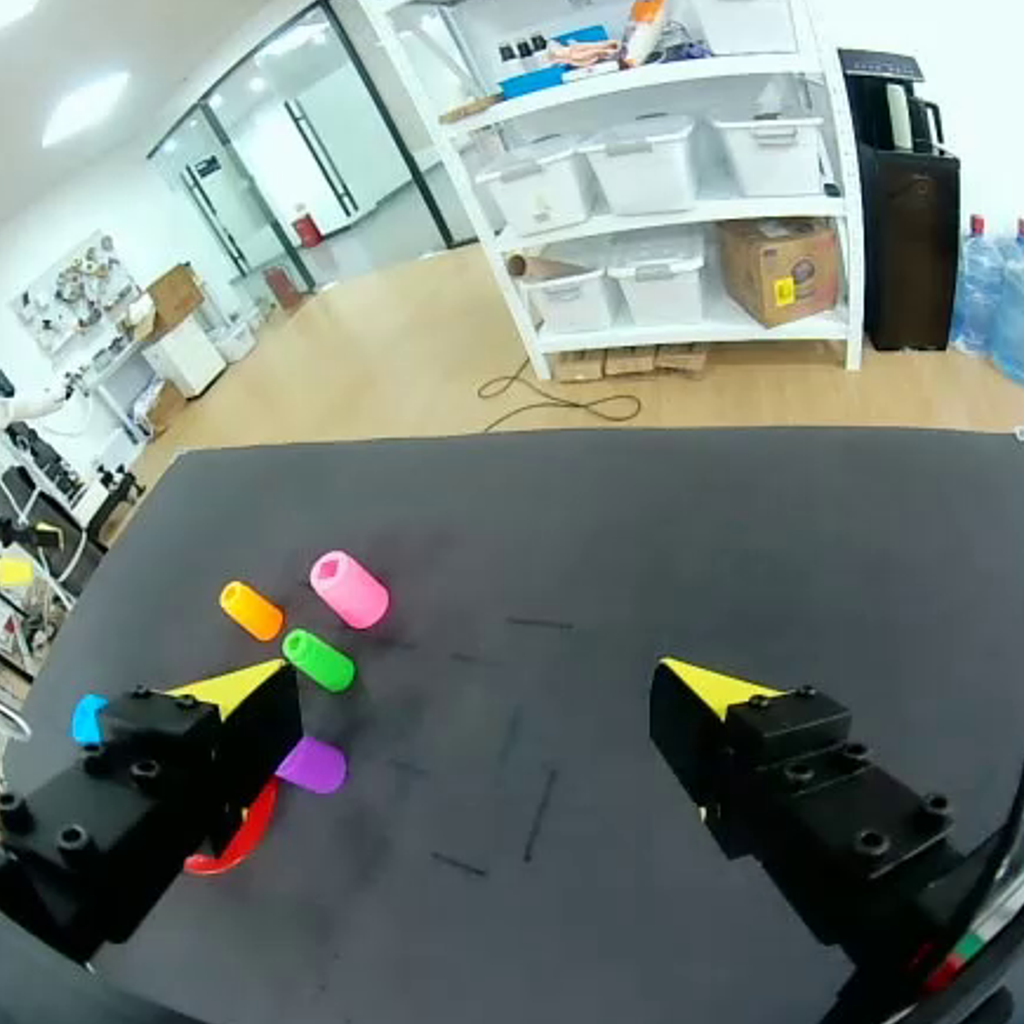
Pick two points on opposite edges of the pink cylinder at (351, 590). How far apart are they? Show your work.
Real size ≈ 6.4 cm
Edges: (319, 558), (379, 618)
Size in the image = sqrt((379 - 319)^2 + (618 - 558)^2) = 85 px
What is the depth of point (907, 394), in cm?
106.1
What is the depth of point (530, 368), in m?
1.854
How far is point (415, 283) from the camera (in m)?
3.057
